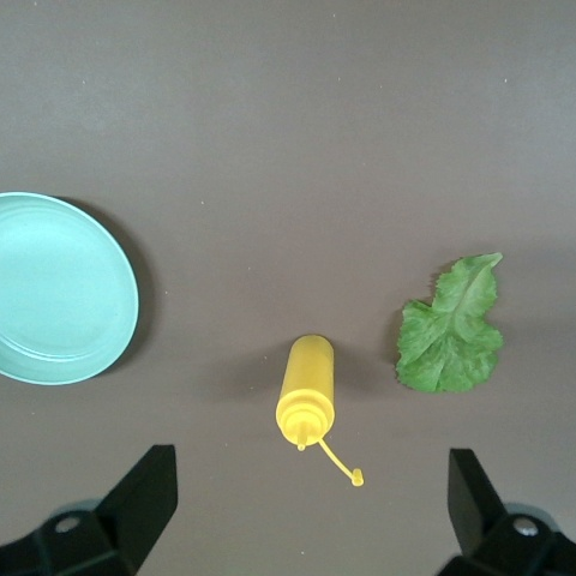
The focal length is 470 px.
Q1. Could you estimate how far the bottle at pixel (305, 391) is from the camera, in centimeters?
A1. Close to 37.5 centimeters.

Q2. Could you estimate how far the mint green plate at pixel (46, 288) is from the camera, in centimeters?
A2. Close to 47.5 centimeters.

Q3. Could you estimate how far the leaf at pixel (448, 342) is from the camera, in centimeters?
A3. Close to 49.9 centimeters.

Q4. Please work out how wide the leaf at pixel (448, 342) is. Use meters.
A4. About 0.088 meters, judging by the image.

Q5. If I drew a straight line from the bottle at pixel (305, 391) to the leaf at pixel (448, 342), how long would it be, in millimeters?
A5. My estimate is 191 millimeters.

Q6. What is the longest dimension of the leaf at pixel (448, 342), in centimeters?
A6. Best guess, 14.1 centimeters.

